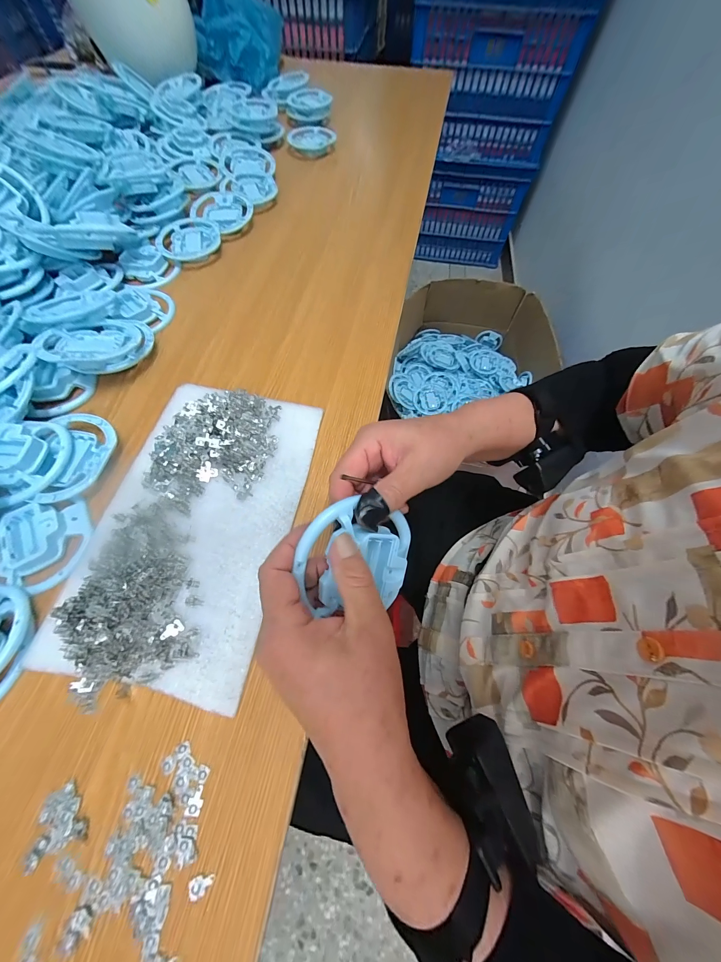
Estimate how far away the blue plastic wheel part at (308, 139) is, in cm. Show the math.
Endpoints: (286, 140), (336, 140)
Physical size ≈ 10.8 cm
Apparent size = 336 - 286 = 50 px
Focal length ≈ 310 px
Distance = focal length * physical size / apparent size = 310 * 10.8 / 50 = 67.0 cm
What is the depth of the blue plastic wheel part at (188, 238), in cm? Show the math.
Endpoints: (154, 242), (221, 242)
Physical size ≈ 11.0 cm
Apparent size = 221 - 154 = 67 px
Distance = focal length * physical size / apparent size = 310 * 11.0 / 67 = 50.9 cm
